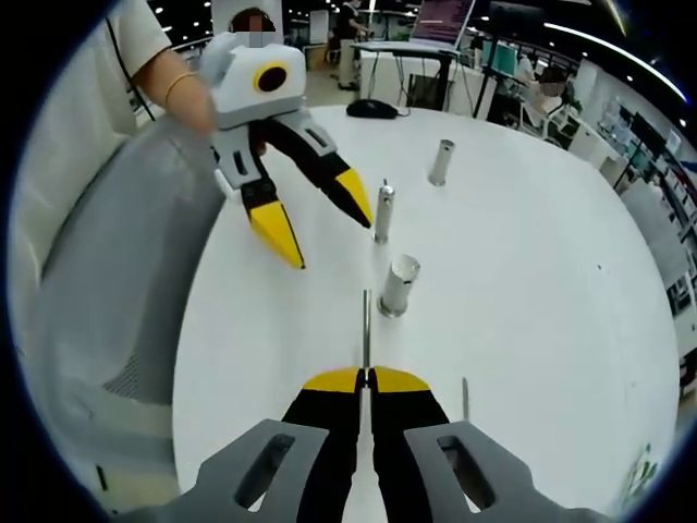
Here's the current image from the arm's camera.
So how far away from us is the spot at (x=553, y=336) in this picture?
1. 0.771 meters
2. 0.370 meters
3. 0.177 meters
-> 3. 0.177 meters
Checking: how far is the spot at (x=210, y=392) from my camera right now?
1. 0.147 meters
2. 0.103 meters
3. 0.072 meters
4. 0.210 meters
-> 1. 0.147 meters
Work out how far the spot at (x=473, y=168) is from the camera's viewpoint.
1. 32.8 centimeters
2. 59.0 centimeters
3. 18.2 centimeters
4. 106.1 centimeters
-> 1. 32.8 centimeters
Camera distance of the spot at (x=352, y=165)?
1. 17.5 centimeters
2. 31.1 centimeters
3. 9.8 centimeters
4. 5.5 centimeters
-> 2. 31.1 centimeters
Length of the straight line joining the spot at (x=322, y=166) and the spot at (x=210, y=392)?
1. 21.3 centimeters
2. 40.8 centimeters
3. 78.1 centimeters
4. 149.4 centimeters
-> 1. 21.3 centimeters
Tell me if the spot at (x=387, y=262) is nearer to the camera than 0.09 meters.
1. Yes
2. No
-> 2. No
